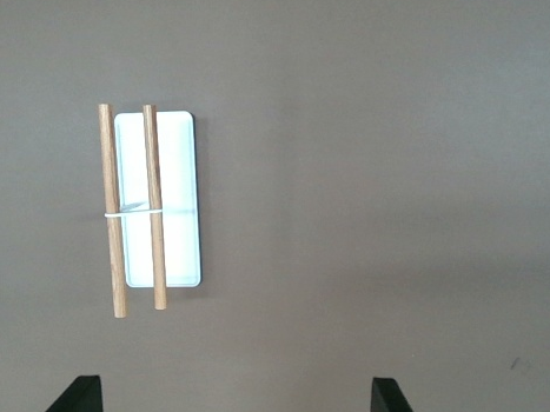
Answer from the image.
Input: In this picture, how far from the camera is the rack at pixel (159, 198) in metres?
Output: 0.558
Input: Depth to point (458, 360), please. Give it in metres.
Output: 0.636
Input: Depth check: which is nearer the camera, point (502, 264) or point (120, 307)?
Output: point (120, 307)
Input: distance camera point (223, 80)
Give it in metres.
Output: 0.615
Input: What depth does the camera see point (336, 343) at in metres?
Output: 0.636
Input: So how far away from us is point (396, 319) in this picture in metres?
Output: 0.633
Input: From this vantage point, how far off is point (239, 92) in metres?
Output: 0.616
